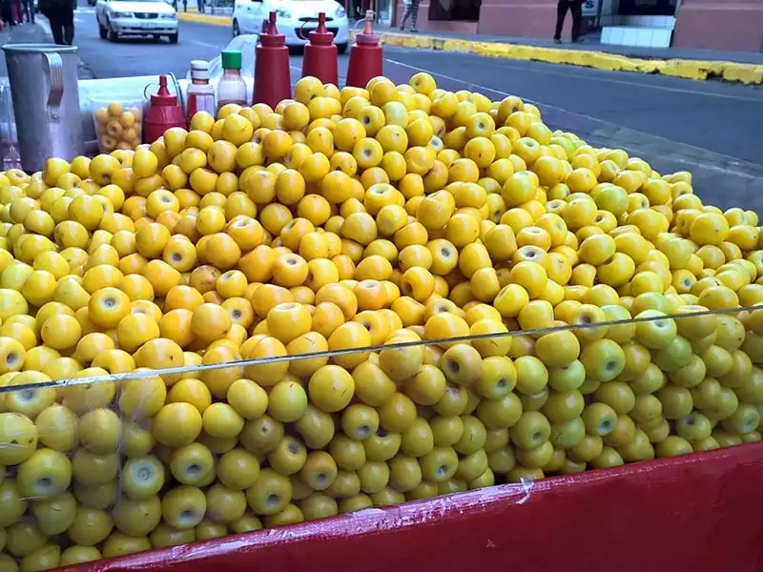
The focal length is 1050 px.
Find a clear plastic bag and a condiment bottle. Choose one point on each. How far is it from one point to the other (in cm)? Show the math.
Clear plastic bag: at (118, 124), depth ~ 215.5 cm
Condiment bottle: at (162, 112), depth ~ 212.6 cm
Difference across the image ~ 9.8 cm
Depth difference = 215.5 - 212.6 = 2.9 cm
Total distance = sqrt(difference across the image**2 + depth difference**2) = sqrt(9.8**2 + 2.9**2) = 10.2 cm
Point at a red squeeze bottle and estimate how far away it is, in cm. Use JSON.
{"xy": [272, 67], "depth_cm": 211.9}
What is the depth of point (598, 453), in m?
1.79
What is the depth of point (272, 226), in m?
1.88
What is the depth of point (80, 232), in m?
1.88
